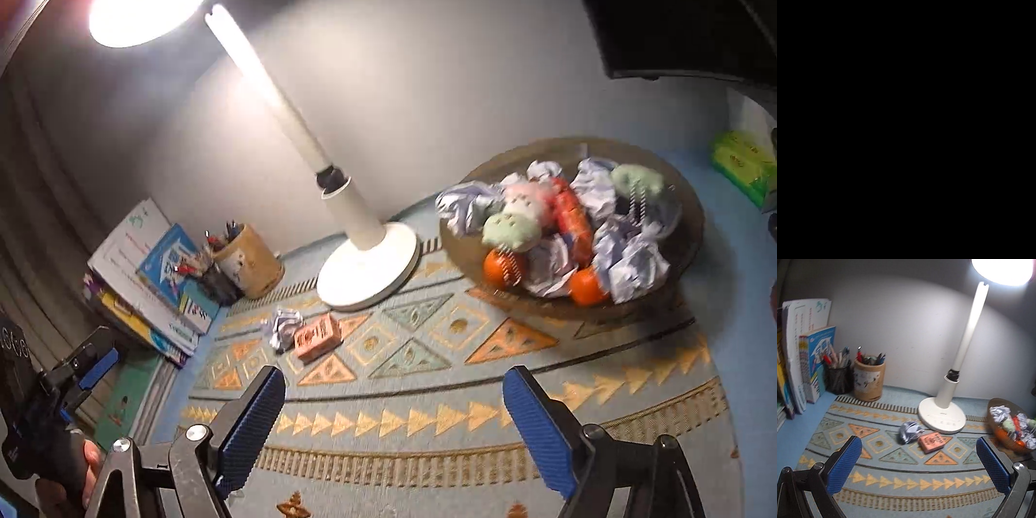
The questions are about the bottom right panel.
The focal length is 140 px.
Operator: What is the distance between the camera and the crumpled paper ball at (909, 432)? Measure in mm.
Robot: 304 mm
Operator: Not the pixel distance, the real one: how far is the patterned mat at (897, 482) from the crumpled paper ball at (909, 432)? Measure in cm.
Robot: 12 cm
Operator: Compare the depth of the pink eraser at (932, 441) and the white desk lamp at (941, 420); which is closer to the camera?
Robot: The pink eraser
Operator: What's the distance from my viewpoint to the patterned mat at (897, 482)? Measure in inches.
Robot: 9 in
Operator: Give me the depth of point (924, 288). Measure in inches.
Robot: 13 in
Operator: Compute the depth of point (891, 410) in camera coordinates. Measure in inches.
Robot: 16 in
